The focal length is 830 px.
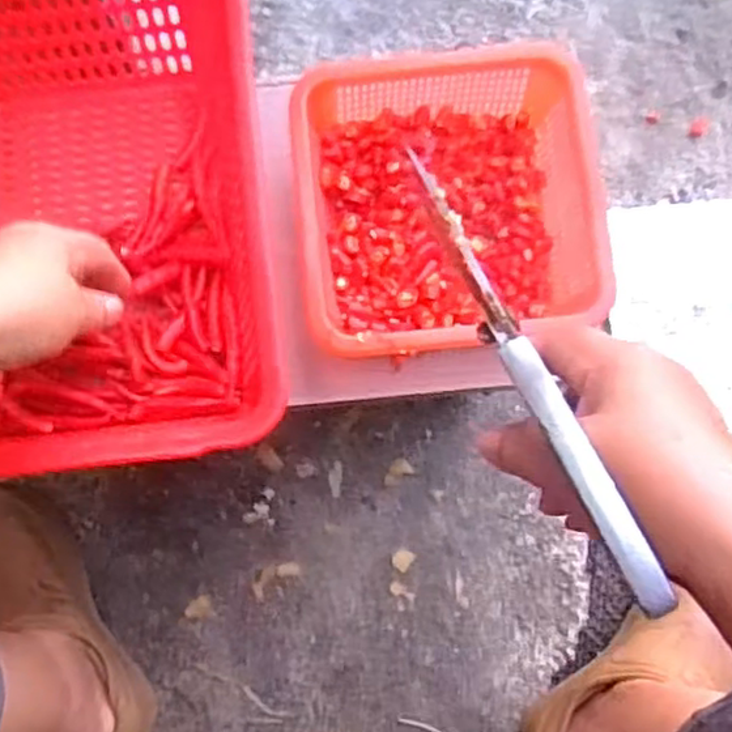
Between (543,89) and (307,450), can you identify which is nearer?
(543,89)

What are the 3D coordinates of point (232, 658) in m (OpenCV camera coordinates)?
(-0.115, 0.250, 0.691)

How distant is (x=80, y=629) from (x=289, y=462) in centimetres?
21.9

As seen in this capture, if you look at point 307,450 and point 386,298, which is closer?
point 386,298

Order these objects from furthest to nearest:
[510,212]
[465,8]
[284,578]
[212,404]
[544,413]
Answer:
[465,8] → [284,578] → [510,212] → [212,404] → [544,413]

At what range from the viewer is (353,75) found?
20.07 inches

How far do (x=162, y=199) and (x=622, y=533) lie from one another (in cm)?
38.0

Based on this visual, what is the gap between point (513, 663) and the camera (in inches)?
27.62

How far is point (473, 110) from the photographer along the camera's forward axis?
0.54 m

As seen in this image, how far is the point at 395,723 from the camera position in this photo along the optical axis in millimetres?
683

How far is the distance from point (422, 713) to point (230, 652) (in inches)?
6.74

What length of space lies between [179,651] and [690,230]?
1.984 feet

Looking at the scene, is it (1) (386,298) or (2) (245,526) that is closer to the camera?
(1) (386,298)

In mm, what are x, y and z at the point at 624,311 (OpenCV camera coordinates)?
(237, -49, 773)

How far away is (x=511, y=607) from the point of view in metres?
0.71

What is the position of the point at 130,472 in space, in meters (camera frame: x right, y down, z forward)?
(-0.207, 0.094, 0.717)

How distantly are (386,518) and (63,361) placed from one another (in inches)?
12.91

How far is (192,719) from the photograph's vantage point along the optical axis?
680mm

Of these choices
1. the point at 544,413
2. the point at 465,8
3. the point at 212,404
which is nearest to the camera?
the point at 544,413

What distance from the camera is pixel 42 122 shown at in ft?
1.81

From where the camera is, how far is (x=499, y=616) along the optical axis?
0.71 m

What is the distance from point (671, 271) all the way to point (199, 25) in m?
0.48

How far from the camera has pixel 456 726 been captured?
2.252 feet
